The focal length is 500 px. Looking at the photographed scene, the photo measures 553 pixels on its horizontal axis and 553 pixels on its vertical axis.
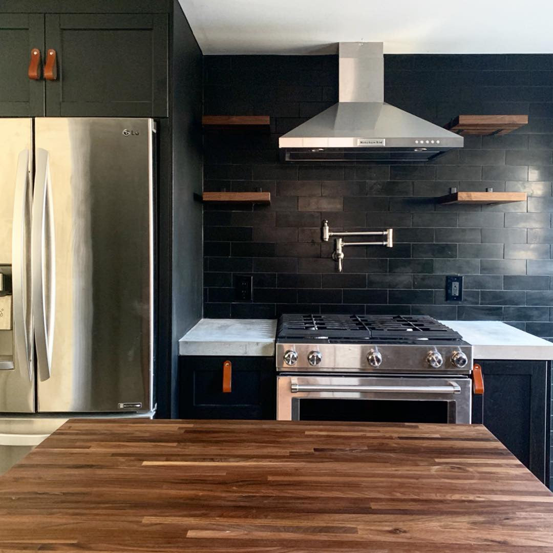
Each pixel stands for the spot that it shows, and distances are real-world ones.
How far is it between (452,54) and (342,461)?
9.55ft

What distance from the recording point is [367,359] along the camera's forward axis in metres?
2.42

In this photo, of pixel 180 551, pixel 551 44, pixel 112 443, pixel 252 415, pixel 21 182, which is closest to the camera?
pixel 180 551

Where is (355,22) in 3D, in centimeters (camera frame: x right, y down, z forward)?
(43, -138, 271)

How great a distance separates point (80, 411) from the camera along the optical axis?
7.42 ft

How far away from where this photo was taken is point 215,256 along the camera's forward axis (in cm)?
324

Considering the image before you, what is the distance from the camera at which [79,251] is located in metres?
2.22

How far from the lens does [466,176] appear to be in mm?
3172

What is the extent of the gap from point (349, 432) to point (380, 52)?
98.5 inches

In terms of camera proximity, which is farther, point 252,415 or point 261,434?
point 252,415

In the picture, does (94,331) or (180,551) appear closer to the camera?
(180,551)

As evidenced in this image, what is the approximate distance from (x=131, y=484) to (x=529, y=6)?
110 inches

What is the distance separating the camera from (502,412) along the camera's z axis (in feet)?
8.12

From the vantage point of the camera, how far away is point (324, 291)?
323 cm

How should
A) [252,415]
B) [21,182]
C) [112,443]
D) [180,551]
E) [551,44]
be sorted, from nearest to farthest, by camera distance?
[180,551], [112,443], [21,182], [252,415], [551,44]

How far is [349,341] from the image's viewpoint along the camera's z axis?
8.13 feet

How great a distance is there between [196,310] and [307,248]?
2.67 ft

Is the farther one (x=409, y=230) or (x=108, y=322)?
(x=409, y=230)

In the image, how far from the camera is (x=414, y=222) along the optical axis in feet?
10.5

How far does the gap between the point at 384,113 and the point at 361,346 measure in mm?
1351

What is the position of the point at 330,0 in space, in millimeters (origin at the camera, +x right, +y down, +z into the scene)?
(263, -1358, 2449)

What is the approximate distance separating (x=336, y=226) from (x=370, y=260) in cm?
31

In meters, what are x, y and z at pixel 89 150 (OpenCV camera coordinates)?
(-0.83, -0.56, 2.22)
